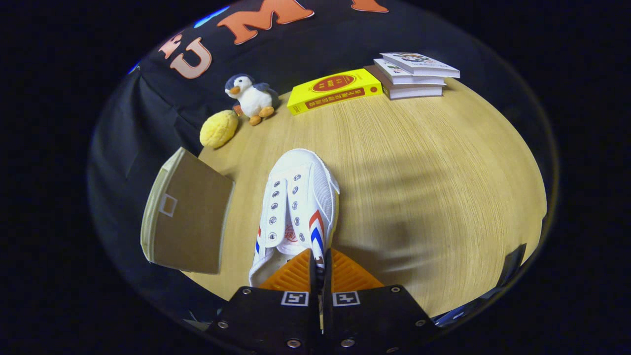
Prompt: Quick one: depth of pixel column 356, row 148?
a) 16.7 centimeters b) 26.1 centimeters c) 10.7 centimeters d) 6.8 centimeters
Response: b) 26.1 centimeters

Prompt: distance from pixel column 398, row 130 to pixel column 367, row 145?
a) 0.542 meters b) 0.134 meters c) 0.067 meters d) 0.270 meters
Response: c) 0.067 meters

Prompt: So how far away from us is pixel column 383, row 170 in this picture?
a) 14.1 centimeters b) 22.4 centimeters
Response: b) 22.4 centimeters

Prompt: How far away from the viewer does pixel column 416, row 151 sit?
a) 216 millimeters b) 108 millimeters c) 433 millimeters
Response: a) 216 millimeters

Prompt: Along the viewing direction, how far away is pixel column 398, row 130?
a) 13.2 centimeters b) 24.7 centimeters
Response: b) 24.7 centimeters

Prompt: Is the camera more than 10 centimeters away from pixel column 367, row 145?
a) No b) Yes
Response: b) Yes

